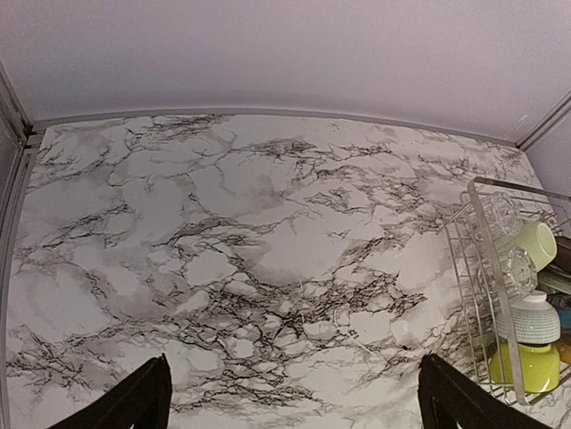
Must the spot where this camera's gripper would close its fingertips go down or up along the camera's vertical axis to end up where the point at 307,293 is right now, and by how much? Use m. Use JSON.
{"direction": "down", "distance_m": 0.032}

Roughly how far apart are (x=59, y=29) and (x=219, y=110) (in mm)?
277

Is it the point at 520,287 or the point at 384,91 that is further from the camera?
the point at 384,91

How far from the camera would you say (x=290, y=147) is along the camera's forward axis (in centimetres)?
44.2

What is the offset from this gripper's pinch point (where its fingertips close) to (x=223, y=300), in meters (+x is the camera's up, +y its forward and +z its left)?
(-0.035, 0.228, 0.076)

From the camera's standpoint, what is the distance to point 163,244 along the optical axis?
0.331 meters

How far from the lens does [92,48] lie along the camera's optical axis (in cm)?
30.4

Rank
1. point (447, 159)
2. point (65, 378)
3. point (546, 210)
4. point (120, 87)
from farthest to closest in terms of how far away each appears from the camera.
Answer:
point (546, 210)
point (447, 159)
point (120, 87)
point (65, 378)

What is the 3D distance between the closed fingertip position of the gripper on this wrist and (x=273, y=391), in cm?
23.4

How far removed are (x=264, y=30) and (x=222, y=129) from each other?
0.514ft

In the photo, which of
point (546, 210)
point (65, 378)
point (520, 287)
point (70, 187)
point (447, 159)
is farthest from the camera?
point (546, 210)

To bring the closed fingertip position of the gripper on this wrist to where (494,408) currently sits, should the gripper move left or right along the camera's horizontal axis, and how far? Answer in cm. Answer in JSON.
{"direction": "right", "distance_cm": 5.0}

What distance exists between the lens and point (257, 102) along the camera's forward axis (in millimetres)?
473

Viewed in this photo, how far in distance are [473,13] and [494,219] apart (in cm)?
32.8

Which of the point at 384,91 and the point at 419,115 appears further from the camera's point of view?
the point at 419,115

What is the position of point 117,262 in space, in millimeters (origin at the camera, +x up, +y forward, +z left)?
(-48, 307, 200)

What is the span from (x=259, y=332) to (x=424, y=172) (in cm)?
38.8

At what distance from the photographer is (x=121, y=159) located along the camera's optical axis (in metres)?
0.366

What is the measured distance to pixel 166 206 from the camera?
13.90 inches

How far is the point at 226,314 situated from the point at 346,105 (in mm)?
402

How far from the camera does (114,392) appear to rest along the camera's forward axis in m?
0.066

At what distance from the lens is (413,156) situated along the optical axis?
0.506m

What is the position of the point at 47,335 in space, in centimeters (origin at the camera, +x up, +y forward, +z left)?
(-12.9, 24.6, 27.4)

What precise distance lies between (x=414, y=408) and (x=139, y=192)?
0.444 m

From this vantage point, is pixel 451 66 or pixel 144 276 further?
pixel 451 66

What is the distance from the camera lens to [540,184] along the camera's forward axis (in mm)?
622

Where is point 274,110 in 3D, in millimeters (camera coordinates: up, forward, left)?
(180, 469, 27)
